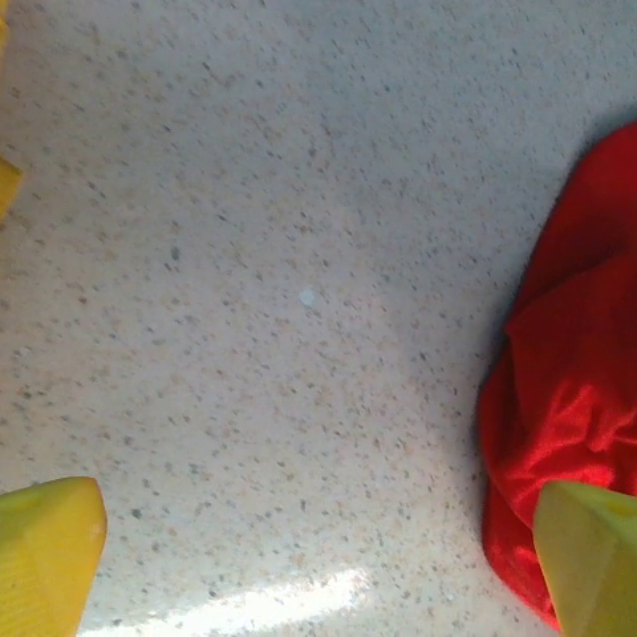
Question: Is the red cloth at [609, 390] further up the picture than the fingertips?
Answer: yes

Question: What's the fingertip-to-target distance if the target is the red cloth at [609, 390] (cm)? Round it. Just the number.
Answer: 20

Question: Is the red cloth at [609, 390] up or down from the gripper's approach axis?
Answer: down

